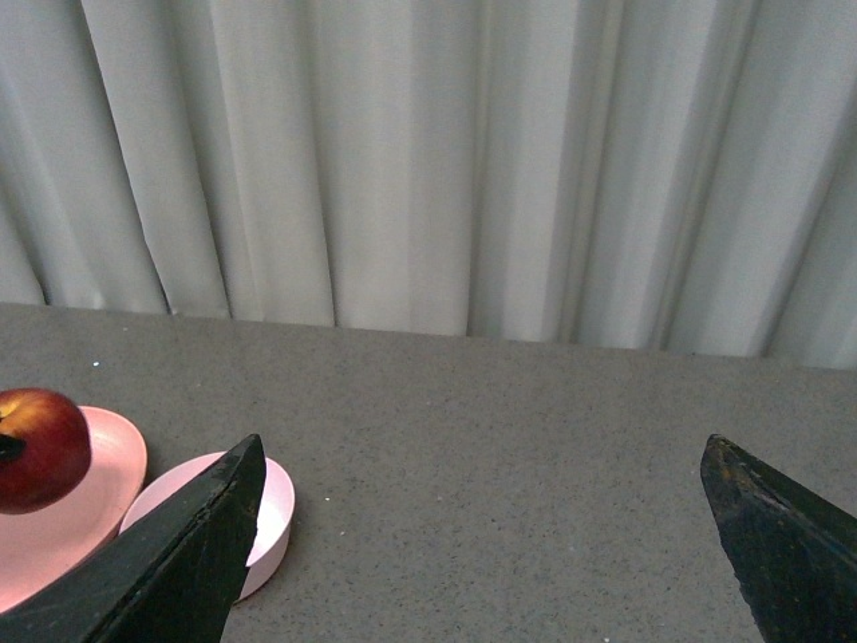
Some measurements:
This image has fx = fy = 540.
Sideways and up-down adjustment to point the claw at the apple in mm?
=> 275 to the left; 184 down
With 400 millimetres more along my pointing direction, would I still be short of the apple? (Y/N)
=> N
